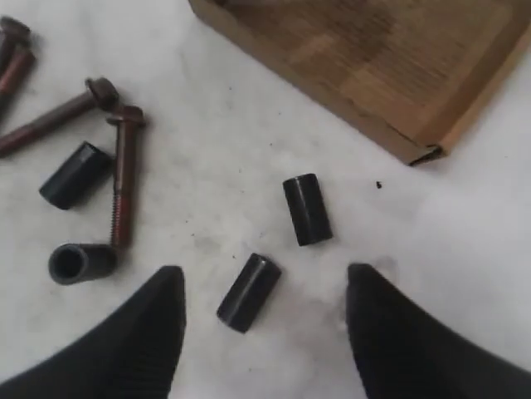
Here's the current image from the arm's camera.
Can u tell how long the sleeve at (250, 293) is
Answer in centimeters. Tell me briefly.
Best guess, 3.6 centimetres.
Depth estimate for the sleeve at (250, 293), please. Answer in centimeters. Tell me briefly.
Somewhere near 19.7 centimetres.
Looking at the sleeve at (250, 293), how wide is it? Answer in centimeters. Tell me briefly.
Roughly 1.8 centimetres.
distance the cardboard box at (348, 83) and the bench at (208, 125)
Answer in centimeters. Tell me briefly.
Looks like 8.2 centimetres.
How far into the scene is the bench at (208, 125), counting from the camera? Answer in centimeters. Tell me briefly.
Looks like 22.7 centimetres.
